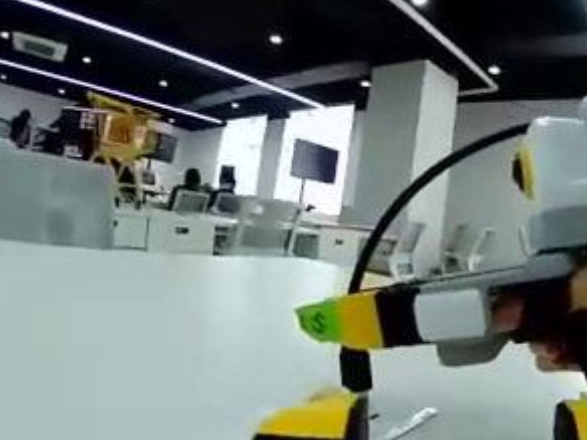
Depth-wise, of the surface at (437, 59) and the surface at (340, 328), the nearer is the surface at (340, 328).
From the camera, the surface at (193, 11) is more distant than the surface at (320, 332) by 411 centimetres.
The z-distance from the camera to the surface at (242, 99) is 657 centimetres.
